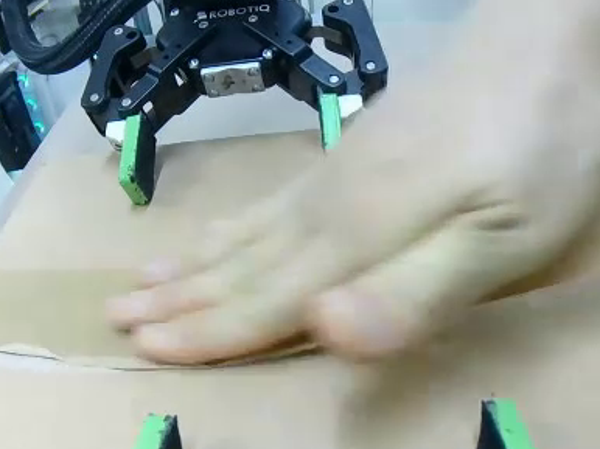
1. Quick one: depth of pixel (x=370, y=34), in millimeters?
262 mm
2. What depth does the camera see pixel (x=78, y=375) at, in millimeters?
182 mm
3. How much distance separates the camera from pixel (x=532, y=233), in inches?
5.6 in
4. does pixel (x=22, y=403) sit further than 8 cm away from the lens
Yep
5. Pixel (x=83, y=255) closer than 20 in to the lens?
Yep
